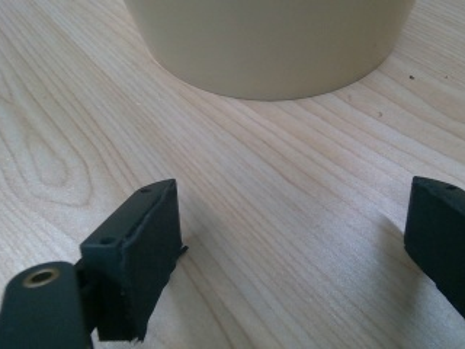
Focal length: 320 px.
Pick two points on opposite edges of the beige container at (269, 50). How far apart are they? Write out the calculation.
Physical size ≈ 10.4 cm
Edge pixels: (150, 50), (390, 50)
Apparent size = 390 − 150 = 240 px
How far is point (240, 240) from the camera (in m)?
0.104
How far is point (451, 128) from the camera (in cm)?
12.5
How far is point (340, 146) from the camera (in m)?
0.122
